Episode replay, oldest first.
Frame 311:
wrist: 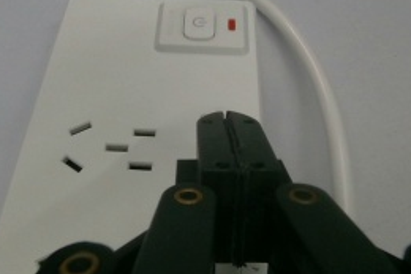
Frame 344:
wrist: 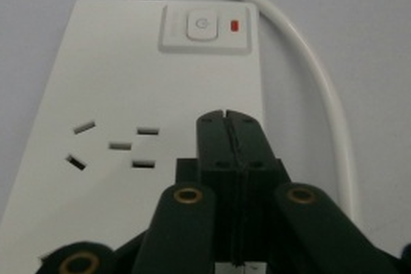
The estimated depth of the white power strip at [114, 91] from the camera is 13 cm.
